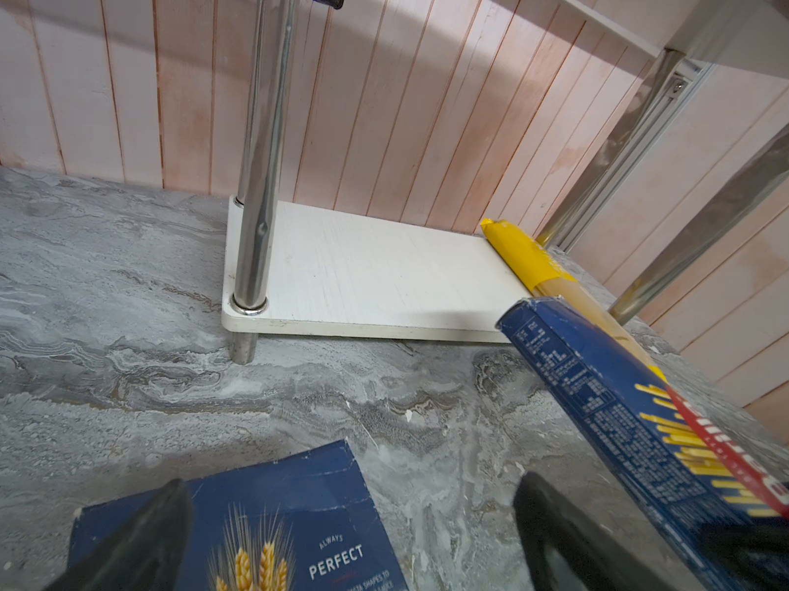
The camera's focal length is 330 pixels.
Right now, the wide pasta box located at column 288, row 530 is 9.6 cm from the gripper tips.
